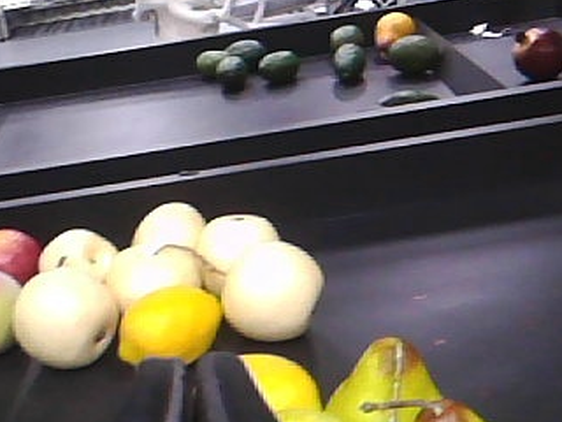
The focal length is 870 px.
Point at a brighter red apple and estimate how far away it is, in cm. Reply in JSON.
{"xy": [541, 53], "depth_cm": 126.8}
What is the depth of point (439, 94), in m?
1.329
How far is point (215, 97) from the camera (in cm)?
152.7
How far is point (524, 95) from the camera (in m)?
1.029
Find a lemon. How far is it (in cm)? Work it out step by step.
Location: (174, 319)
Edge pixels: (121, 325), (221, 322)
Size in the image = sqrt((221 - 121)**2 + (325 - 322)**2) = 100 px
Actual size ~ 8.2 cm
Depth = focal length * actual size / size in the image = 870 * 8.2 / 100 = 71.3 cm
